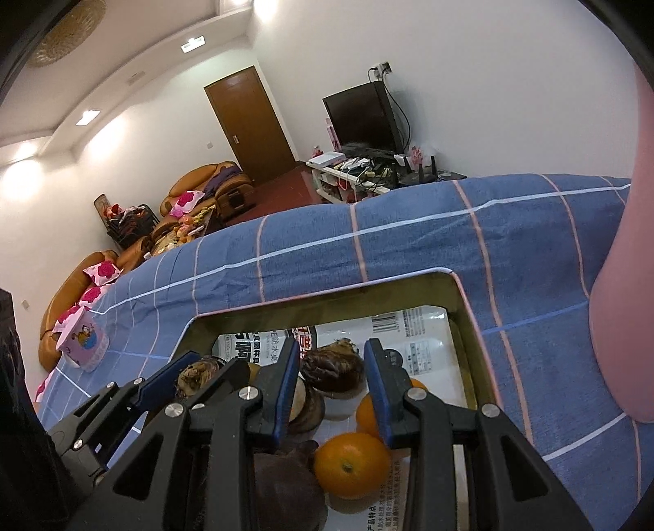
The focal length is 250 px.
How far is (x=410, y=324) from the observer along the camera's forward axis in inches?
6.47

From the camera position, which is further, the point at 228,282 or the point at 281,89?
the point at 281,89

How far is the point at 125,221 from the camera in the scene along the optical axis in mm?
2880

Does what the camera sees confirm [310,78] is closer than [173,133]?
Yes

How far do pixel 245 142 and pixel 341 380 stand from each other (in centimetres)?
438.0

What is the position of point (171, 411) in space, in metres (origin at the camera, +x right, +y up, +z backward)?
(-0.051, -0.042, -0.061)

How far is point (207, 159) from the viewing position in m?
3.432

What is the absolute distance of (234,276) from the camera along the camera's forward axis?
22.8cm

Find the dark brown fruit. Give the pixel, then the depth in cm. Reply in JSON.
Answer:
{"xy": [334, 370], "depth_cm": 12.1}

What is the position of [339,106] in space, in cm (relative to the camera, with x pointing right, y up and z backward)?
(7.2, 123.2, -146.2)

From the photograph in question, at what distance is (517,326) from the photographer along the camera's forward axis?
5.23 inches

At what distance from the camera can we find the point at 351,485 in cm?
7.8

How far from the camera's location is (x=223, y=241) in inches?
9.73

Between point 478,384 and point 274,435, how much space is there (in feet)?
0.342

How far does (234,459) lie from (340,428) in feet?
0.312

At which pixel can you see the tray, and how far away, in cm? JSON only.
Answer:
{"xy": [327, 296], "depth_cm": 16.7}

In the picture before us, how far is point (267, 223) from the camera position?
233 millimetres

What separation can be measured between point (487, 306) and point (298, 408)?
139 millimetres

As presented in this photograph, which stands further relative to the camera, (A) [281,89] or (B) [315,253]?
(A) [281,89]
